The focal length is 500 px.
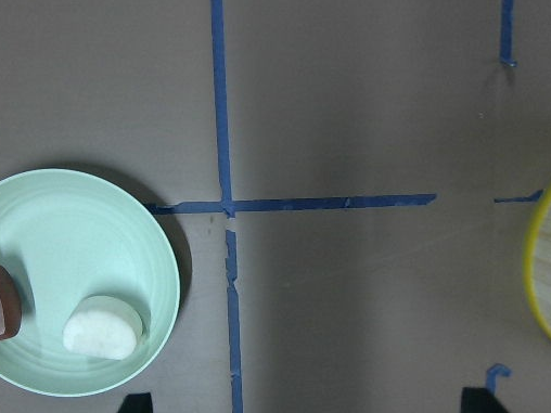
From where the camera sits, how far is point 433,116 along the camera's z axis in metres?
0.442

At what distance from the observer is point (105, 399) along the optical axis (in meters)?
0.464

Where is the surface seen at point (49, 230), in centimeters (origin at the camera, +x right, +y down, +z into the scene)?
(-19.9, 2.1, 43.8)

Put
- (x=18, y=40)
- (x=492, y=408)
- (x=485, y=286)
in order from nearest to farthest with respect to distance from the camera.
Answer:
(x=492, y=408), (x=18, y=40), (x=485, y=286)

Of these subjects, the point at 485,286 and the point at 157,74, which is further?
the point at 485,286

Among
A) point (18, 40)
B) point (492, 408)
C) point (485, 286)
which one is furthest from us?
point (485, 286)

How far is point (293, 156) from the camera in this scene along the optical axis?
44.2 cm

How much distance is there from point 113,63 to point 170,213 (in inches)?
5.31

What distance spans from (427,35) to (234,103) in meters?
0.173

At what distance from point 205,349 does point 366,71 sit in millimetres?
287

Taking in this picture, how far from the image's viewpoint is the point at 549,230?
0.426m

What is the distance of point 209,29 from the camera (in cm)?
42.5

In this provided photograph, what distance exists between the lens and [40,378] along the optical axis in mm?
440

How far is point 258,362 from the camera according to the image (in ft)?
1.524

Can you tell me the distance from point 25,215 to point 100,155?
84 millimetres

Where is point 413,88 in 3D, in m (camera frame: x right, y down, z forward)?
(0.118, -0.101, 0.438)

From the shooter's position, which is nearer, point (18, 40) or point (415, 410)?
point (18, 40)

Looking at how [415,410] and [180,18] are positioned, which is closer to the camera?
[180,18]

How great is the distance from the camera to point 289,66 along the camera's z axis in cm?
43.2

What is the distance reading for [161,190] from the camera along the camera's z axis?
0.440 metres

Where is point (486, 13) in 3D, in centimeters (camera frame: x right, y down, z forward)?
(17.7, -16.2, 43.3)

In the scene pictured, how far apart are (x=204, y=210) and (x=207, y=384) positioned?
0.165 m
